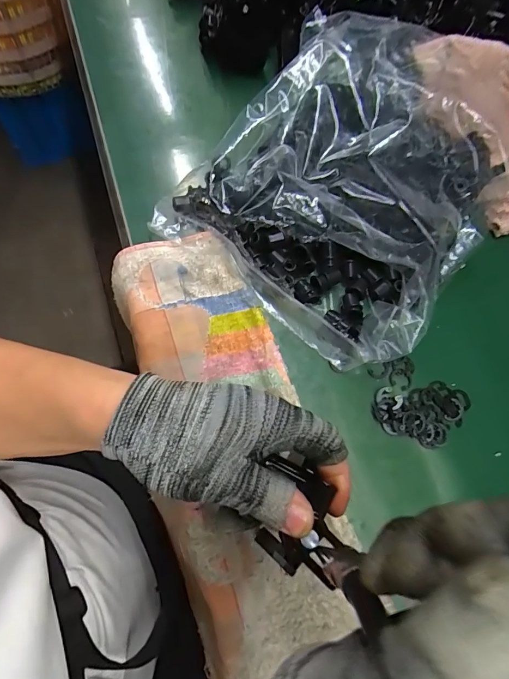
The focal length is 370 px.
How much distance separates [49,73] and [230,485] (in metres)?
1.148

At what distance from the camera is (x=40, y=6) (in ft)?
2.617

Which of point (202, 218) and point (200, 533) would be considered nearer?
point (200, 533)

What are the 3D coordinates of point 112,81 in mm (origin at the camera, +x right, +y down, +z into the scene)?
(-158, -287, 415)

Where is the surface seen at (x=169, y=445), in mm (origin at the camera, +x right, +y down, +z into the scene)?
(-43, 54, 190)

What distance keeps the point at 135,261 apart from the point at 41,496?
0.208 meters

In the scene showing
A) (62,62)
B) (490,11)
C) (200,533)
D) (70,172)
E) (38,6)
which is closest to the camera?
(200,533)

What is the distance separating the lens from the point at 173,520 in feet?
1.145

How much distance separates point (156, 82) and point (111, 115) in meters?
0.061

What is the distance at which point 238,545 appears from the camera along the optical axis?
27.1cm

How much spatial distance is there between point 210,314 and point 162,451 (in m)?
0.157

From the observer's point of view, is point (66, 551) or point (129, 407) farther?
point (66, 551)

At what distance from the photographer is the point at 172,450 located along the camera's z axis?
0.189 meters

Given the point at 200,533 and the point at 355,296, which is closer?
the point at 200,533

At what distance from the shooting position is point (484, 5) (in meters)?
0.402

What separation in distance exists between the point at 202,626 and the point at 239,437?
22.6 cm

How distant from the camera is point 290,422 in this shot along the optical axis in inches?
8.17

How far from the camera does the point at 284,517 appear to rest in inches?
7.91

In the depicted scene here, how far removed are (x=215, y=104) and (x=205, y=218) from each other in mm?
161

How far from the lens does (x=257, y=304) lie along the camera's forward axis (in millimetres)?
330

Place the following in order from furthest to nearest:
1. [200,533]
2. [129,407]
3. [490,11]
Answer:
[490,11]
[200,533]
[129,407]

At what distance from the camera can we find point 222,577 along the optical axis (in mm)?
265

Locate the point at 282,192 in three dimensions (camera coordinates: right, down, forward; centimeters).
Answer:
(2.2, -11.6, 29.5)
